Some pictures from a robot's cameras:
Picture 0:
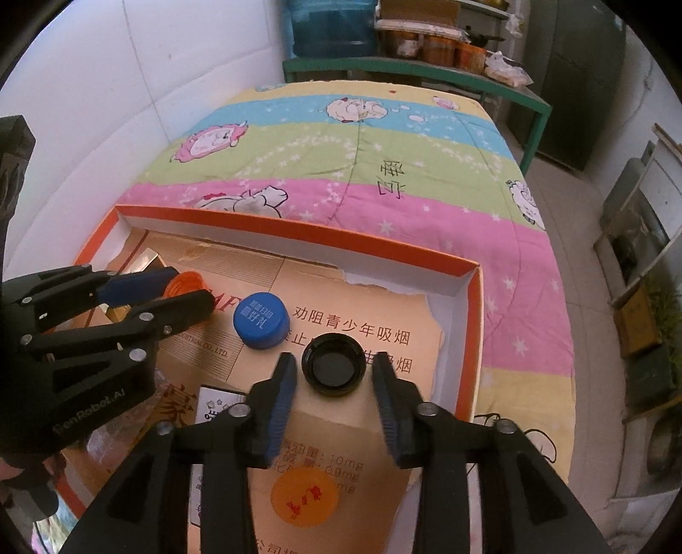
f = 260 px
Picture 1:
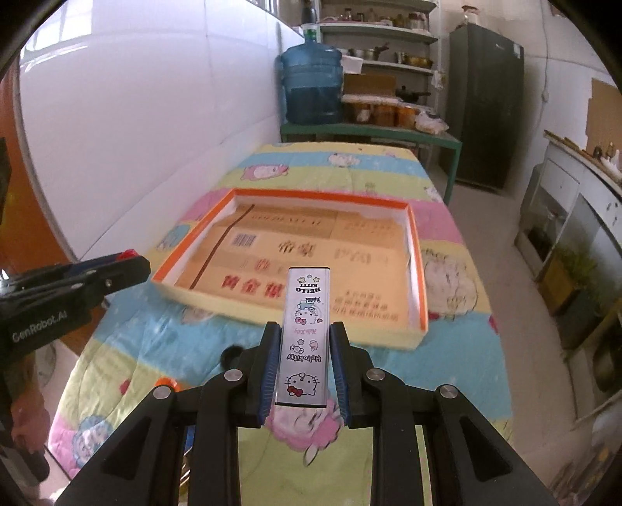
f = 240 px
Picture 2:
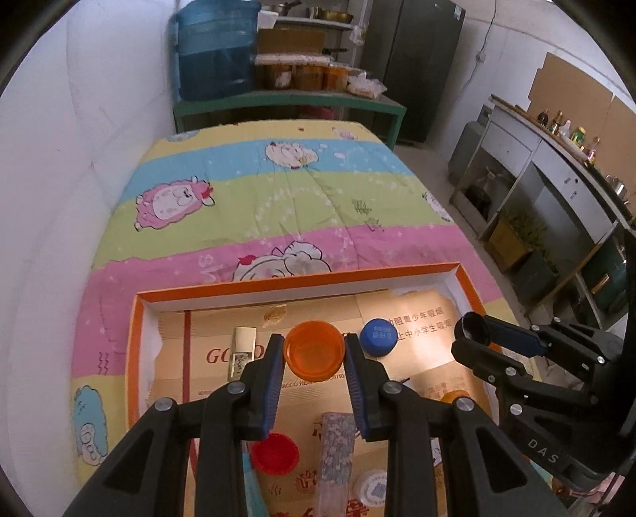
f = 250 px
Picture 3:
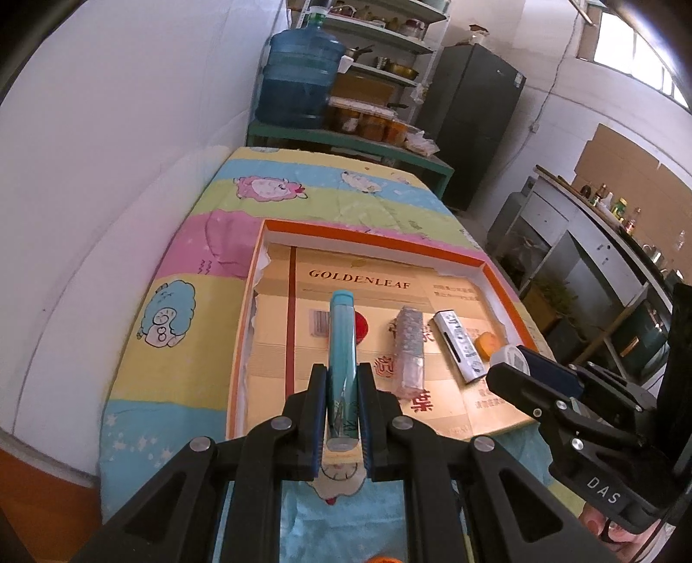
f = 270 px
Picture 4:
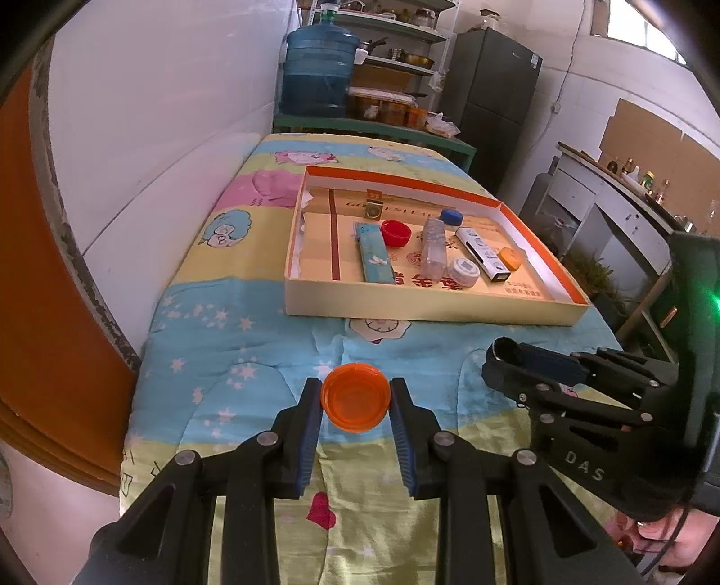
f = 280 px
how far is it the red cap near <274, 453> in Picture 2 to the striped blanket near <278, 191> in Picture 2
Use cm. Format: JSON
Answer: {"value_cm": 28.3}
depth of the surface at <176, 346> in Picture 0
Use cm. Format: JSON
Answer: {"value_cm": 13.4}
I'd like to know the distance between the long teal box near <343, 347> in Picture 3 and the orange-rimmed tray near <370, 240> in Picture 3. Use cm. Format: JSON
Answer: {"value_cm": 20.1}
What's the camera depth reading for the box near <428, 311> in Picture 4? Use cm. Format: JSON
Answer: {"value_cm": 19.4}
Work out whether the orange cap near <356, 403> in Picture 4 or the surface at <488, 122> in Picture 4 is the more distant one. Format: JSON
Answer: {"value": "surface at <488, 122> in Picture 4"}
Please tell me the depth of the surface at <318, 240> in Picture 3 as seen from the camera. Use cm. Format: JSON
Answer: {"value_cm": 28.8}
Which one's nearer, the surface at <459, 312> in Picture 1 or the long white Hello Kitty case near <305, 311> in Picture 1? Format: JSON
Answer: {"value": "long white Hello Kitty case near <305, 311> in Picture 1"}
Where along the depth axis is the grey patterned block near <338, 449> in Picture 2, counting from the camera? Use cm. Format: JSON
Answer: {"value_cm": 12.3}
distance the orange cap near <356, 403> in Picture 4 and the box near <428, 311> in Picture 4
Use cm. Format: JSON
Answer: {"value_cm": 10.2}
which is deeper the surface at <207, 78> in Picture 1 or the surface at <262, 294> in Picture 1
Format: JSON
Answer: {"value": "surface at <207, 78> in Picture 1"}
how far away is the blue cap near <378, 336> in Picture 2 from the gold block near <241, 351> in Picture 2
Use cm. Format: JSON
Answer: {"value_cm": 10.2}
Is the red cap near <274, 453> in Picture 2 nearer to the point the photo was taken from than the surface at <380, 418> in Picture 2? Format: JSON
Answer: {"value": false}
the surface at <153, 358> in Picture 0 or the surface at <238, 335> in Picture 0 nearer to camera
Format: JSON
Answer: {"value": "surface at <153, 358> in Picture 0"}
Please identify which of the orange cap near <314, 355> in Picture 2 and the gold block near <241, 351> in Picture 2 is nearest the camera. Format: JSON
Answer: {"value": "orange cap"}
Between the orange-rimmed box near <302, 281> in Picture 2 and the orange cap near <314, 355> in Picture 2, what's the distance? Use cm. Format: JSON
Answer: {"value_cm": 8.3}
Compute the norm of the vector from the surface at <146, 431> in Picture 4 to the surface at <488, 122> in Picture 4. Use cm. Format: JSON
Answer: {"value_cm": 237.2}
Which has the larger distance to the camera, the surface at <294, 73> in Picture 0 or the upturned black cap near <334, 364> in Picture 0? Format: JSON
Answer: {"value": "surface at <294, 73> in Picture 0"}
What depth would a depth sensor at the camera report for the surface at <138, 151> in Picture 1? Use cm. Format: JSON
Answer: {"value_cm": 28.5}
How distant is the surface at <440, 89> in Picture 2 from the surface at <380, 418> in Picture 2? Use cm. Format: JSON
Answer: {"value_cm": 227.3}
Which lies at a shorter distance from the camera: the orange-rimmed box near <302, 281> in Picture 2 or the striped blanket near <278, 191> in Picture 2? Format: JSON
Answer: {"value": "orange-rimmed box"}
